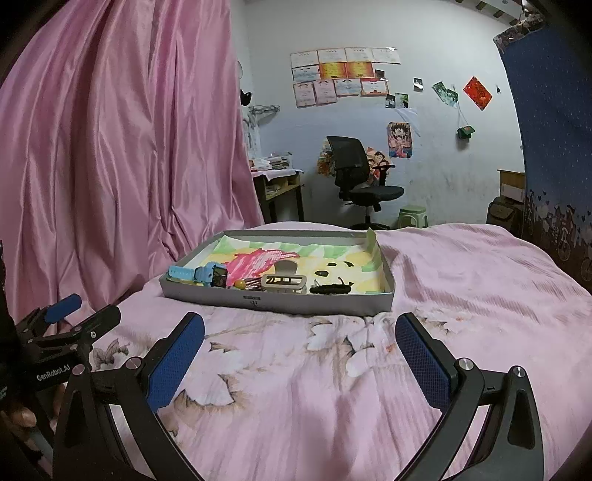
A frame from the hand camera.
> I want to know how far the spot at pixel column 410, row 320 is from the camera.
3.6 in
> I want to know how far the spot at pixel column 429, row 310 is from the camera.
10.2 in
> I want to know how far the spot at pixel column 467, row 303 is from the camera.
9.8 in
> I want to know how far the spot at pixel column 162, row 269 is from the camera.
22.7 in
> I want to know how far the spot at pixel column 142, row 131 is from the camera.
21.2 in
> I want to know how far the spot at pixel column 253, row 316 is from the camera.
10.6 in
